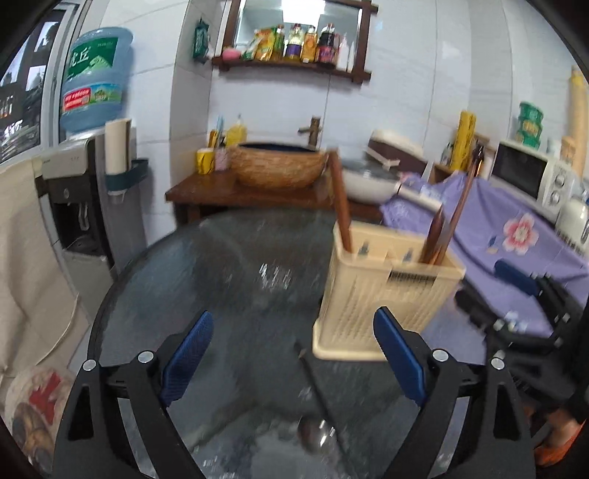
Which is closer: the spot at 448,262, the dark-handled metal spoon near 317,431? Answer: The dark-handled metal spoon near 317,431
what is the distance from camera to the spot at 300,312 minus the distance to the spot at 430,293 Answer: 0.134 m
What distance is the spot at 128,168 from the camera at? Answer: 0.534 m
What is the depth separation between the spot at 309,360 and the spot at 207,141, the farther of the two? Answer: 0.761 m
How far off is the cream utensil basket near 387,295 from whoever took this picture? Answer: 0.202 m
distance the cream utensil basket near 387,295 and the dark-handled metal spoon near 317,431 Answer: 0.163 m
